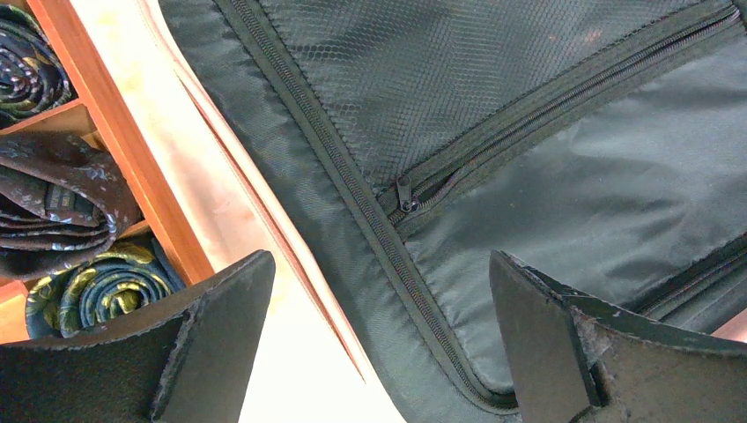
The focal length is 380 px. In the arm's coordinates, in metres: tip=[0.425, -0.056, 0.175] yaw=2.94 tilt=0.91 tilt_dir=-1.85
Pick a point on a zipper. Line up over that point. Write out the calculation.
Zipper: pixel (504, 138)
Spot straight below the gripper: (367, 250)
Gap right in the picture ≈ 0.097 m
Gap up in the picture ≈ 0.075 m
Picture right, in the arm's axes = (cos(yaw), sin(yaw)) = (cos(2.94), sin(2.94)) = (-0.980, 0.200)
Picture up, in the arm's axes = (-sin(yaw), cos(yaw)) = (-0.200, -0.980)
Move = gap right × picture right + gap up × picture up = 0.097 × (-0.980, 0.200) + 0.075 × (-0.200, -0.980) = (-0.110, -0.054) m
Target = tip + move = (0.425, -0.056) + (-0.110, -0.054) = (0.315, -0.110) m
Distance to move = √((-0.110)² + (-0.054)²) = 0.123 m
Lined up to begin with (within 0.02 m)? 0.123 ≥ 0.02, so no
